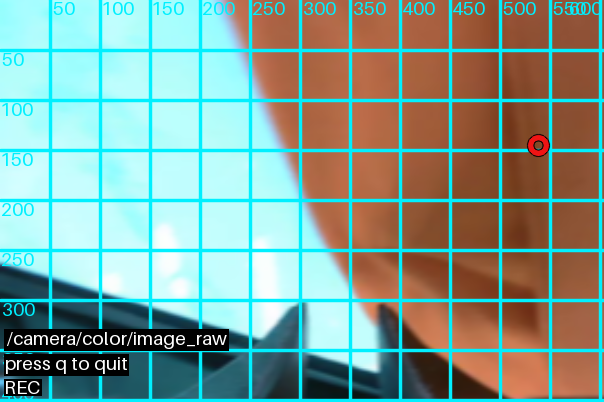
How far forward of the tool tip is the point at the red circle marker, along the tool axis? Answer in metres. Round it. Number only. 0.02
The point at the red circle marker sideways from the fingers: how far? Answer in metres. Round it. 0.05 to the right
